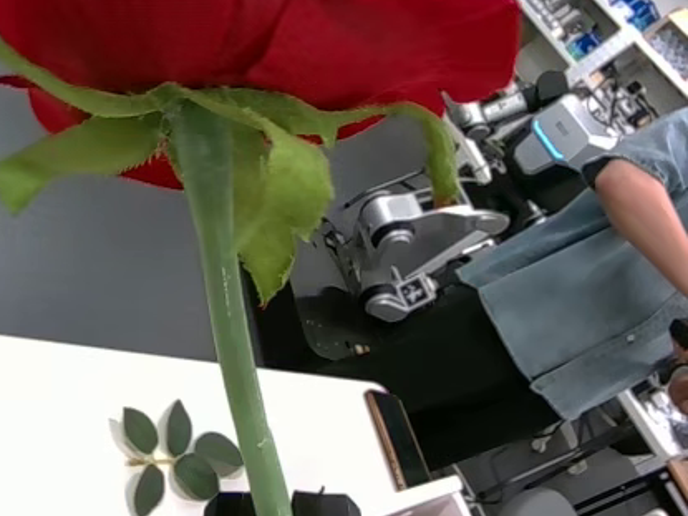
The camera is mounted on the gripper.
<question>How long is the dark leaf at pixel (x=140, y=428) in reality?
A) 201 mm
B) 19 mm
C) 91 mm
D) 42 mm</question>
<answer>D</answer>
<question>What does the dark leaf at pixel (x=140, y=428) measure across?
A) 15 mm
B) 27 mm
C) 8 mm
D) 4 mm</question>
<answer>B</answer>
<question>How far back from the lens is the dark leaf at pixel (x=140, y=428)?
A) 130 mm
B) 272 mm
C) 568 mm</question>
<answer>C</answer>
